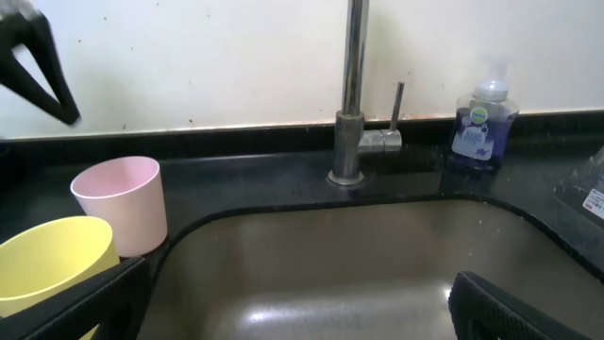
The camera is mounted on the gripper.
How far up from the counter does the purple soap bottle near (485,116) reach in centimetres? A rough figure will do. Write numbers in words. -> thirteen centimetres
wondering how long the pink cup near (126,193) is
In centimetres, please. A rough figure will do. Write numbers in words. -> ten centimetres
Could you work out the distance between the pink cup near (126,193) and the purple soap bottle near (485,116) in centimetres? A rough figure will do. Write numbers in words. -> forty-seven centimetres
